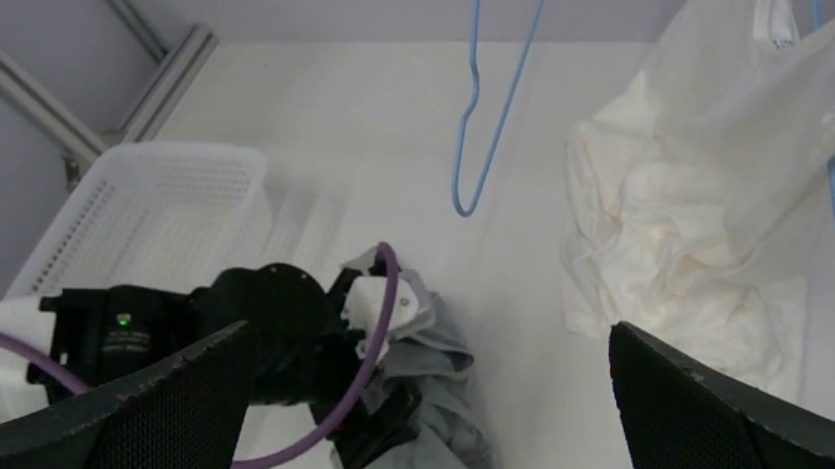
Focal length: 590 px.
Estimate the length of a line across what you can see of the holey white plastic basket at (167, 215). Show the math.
Physical size ≈ 26.1 cm
Edges: (53, 220), (269, 214)
Apparent size = √((269 − 53)² + (220 − 214)²) = 216 px
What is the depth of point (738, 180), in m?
0.475
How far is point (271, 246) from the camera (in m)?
0.743
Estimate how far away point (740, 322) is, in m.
0.512
